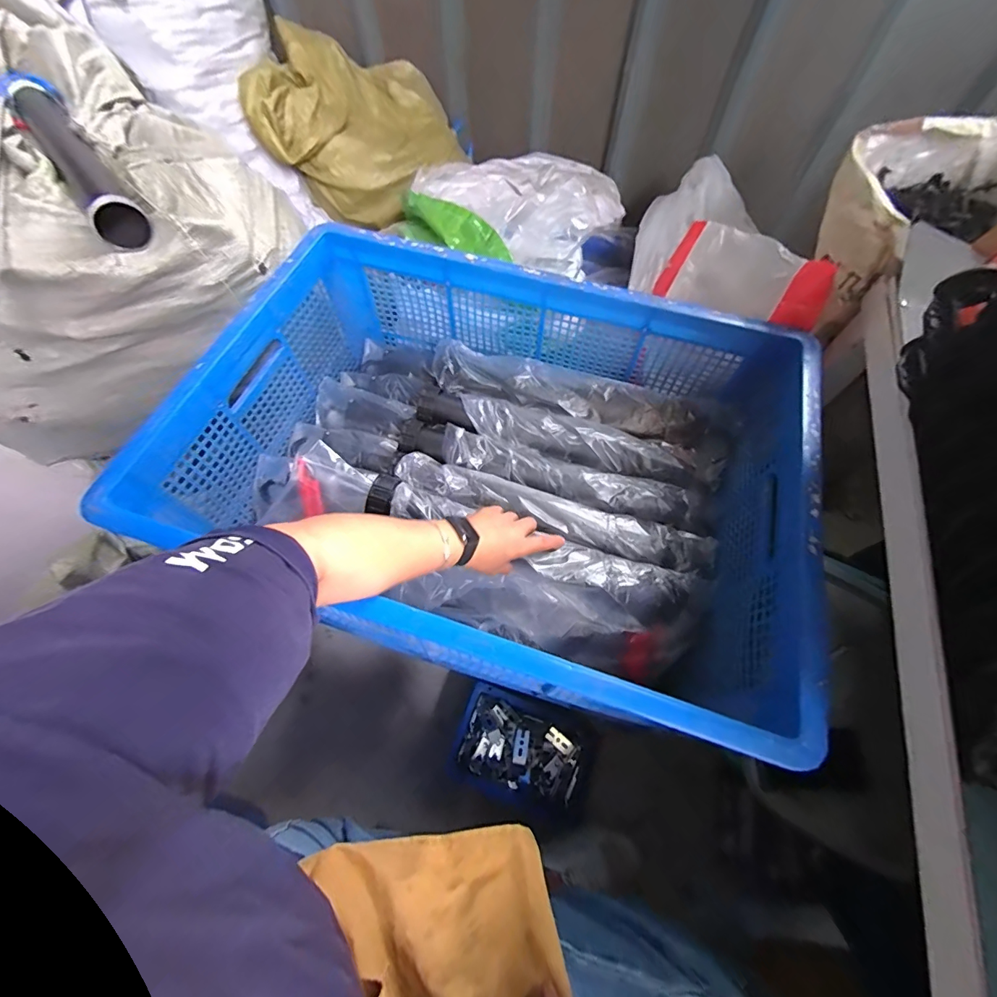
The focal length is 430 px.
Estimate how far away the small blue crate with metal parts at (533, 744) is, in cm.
76.6
